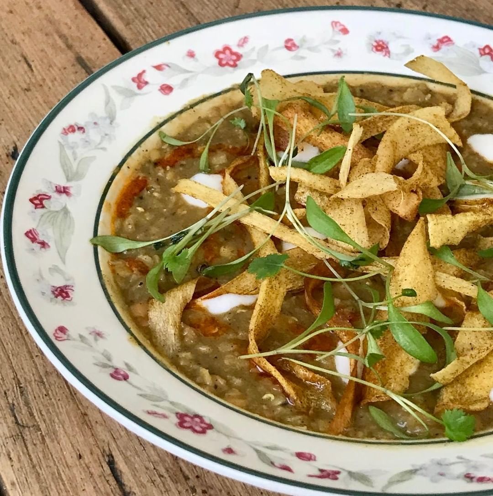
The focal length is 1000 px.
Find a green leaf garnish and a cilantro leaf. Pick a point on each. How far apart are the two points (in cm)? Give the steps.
Green leaf garnish: pixel (121, 243), depth ≈ 38.9 cm
Cilantro leaf: pixel (410, 336), depth ≈ 34.2 cm
Difference in the image plane ≈ 11.0 cm
Depth difference = 38.9 - 34.2 = 4.7 cm
Total distance = √(difference in the image plane² + depth difference²) = √(11.0² + 4.7²) = 12.0 cm
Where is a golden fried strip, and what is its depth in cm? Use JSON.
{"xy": [170, 317], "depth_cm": 37.5}
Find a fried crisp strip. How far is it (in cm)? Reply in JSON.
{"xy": [253, 218], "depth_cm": 38.9}
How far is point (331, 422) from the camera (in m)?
0.35
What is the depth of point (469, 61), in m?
0.46
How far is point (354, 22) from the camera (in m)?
0.46
